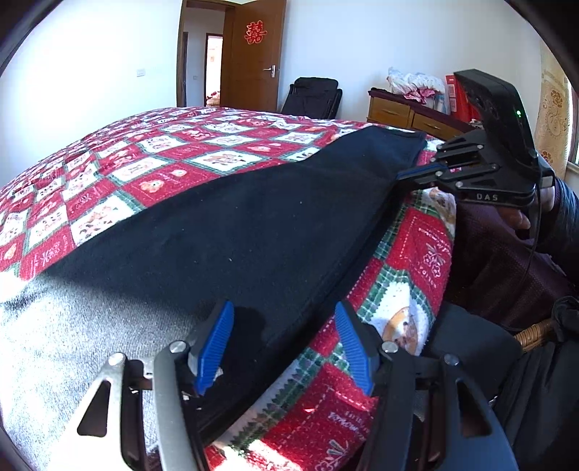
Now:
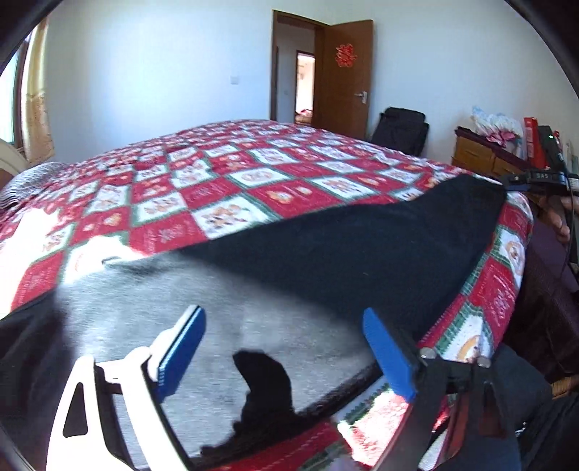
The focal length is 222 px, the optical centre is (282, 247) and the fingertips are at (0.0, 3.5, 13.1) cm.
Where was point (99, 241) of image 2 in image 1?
[1, 279]
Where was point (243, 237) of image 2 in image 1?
[97, 242]
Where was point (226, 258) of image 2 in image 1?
[83, 271]
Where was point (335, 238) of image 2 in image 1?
[194, 220]
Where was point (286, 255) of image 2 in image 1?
[135, 253]
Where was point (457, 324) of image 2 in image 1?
[374, 298]
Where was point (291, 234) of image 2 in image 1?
[147, 226]
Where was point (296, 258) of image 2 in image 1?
[146, 254]
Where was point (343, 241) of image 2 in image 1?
[203, 222]
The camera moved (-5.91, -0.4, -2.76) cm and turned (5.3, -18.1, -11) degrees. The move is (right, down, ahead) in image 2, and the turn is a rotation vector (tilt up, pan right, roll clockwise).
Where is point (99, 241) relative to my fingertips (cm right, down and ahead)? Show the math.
Match in image 1: (1, 279)
Lens distortion: too large to triangulate
Depth ≈ 19.8 cm
Right of the camera ≈ -21.9 cm
Down from the camera ≈ -0.7 cm
From the fingertips = (right, down, depth) − fingertips = (-21.9, -0.7, 19.8) − (0.0, 3.5, 13.1) = (-21.9, -4.2, 6.7) cm
Between the fingers? no
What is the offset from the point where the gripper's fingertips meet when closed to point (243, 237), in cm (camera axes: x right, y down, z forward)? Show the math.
Match in image 1: (97, 242)
Lens distortion: too large to triangulate
Depth ≈ 18.9 cm
Right of the camera = (x − centre x) × depth / focal length = (243 − 282) × 18.9 / 222 = -3.3 cm
Down from the camera = (y − centre y) × depth / focal length = (237 − 247) × 18.9 / 222 = -0.9 cm
From the fingertips = (right, down, depth) − fingertips = (-3.3, -0.9, 18.9) − (0.0, 3.5, 13.1) = (-3.3, -4.4, 5.8) cm
Between the fingers? no
